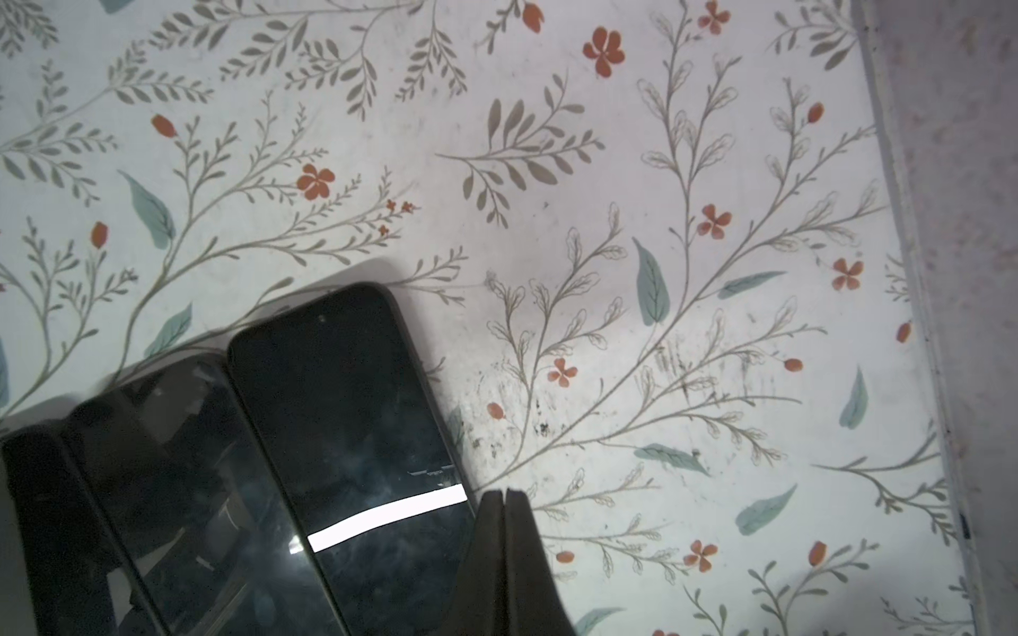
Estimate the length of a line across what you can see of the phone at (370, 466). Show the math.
True size: about 7.0 cm
Opposite edges: (290, 500), (445, 436)
Apparent size = sqrt((445 - 290)^2 + (500 - 436)^2) = 168 px
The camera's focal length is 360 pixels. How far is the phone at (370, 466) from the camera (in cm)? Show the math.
Distance = focal length * true size / apparent size = 360 * 7.0 / 168 = 15.0 cm
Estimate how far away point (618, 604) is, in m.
0.164
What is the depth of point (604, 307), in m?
0.152
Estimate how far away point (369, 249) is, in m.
0.149
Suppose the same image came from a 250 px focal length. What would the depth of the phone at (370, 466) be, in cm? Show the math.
Distance = focal length * true size / apparent size = 250 * 7.0 / 168 = 10.4 cm
